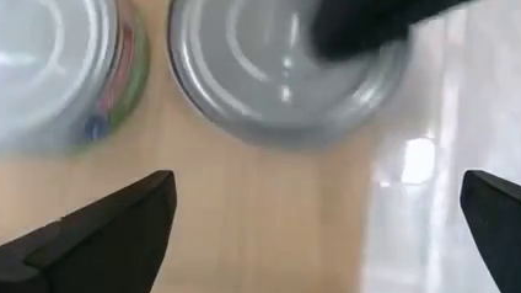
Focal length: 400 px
Q: What's the spacing between the jaw tips and the silver-topped can seen at (x=20, y=59)?
(A) 3.6 cm
(B) 6.2 cm
(C) 10.7 cm
(D) 2.0 cm
A: (C) 10.7 cm
Q: Give the fingertip-relative position of the silver-topped tin seen at (x=285, y=100), gripper frame. (Unit: centimeters)
A: Left: 1.0 cm, then up: 1.9 cm, then forward: 2.0 cm
